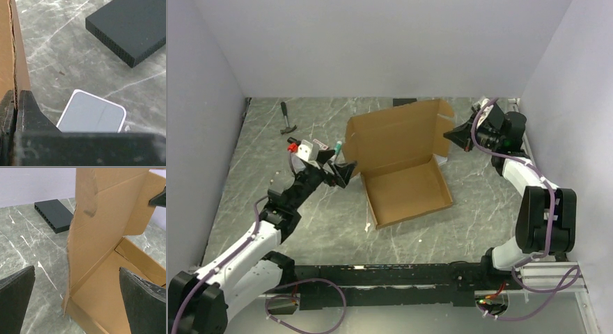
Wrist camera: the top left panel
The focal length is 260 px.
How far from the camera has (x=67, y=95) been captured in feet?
1.203

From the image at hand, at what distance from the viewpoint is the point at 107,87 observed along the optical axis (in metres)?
0.373

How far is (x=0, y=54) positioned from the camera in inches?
8.39

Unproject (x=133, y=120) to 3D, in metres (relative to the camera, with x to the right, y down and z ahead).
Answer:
(0.060, 0.046, 0.351)

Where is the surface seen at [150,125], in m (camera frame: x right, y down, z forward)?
(0.080, 0.051, 0.348)

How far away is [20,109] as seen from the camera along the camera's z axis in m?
0.109

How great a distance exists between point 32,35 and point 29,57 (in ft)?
0.141

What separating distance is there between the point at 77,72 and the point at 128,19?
0.350 feet

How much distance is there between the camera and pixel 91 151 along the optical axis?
3.4cm

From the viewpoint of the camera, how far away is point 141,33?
1.261ft

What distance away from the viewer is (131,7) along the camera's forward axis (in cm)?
40.9

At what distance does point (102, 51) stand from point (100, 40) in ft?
0.063

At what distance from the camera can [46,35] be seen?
0.418m

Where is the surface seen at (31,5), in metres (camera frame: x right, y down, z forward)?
(-0.091, -0.138, 0.451)

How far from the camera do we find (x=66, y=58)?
1.298ft

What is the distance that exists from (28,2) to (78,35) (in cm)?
12.1
